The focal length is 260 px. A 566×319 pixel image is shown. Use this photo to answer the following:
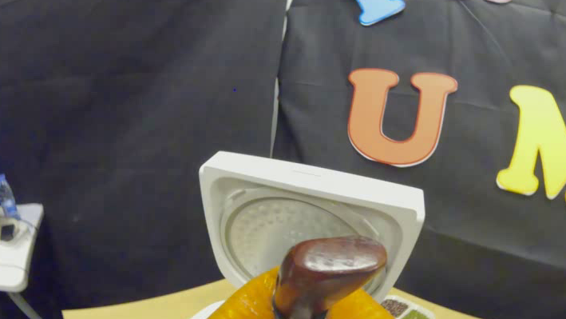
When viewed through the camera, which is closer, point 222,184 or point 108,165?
point 222,184

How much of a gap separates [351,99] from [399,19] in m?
0.340

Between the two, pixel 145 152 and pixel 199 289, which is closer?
pixel 199 289

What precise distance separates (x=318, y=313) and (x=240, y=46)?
825 mm

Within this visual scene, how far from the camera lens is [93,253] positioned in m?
0.831

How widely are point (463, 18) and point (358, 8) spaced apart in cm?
35.8

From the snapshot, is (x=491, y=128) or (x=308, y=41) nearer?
(x=491, y=128)

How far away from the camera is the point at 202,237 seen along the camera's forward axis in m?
0.812

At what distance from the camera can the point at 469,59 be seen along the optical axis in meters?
0.497

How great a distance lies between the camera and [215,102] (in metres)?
0.752

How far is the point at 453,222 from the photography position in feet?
1.749

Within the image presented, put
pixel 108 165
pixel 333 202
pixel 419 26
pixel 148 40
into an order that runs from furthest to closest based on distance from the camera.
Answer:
pixel 108 165 > pixel 148 40 > pixel 419 26 > pixel 333 202

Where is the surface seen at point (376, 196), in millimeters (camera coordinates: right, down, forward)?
(65, 29, 169)

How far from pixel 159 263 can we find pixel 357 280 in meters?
1.032

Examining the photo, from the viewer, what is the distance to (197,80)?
0.755 m

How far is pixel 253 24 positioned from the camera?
73.9 cm

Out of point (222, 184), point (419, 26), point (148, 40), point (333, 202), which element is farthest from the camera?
point (148, 40)

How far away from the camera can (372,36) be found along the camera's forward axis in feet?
2.228

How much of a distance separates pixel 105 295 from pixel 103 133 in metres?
0.865

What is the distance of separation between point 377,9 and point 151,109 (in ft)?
2.756

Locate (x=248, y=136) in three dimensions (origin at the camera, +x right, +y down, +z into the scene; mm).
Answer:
(-112, -86, 826)

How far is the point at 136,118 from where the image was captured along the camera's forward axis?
2.656 feet

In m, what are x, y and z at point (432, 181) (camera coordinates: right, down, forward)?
(0.389, 0.064, 0.584)
